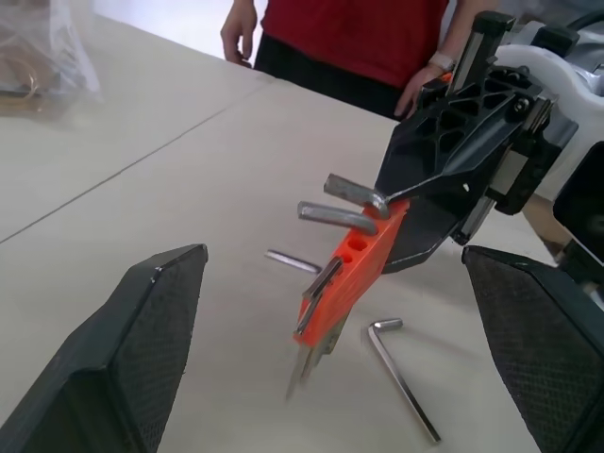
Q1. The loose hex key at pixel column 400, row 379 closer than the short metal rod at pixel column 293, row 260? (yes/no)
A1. Yes.

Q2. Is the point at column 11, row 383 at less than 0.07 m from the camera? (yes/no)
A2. No.

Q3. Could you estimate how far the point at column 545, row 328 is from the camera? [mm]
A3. 68 mm.

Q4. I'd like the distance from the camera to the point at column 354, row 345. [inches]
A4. 7.7 in.

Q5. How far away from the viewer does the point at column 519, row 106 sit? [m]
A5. 0.125 m.

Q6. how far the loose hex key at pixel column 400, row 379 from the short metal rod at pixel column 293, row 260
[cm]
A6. 9.3 cm.

